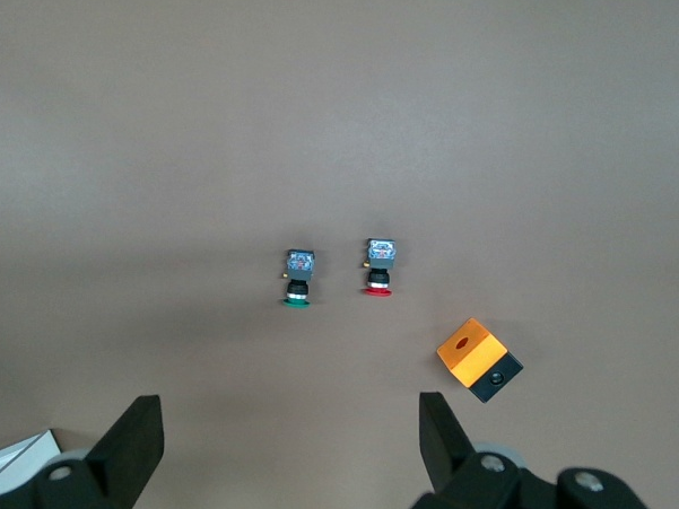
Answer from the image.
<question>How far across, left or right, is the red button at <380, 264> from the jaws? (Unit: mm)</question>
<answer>right: 96</answer>
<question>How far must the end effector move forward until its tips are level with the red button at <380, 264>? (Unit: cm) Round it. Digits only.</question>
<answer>43</answer>
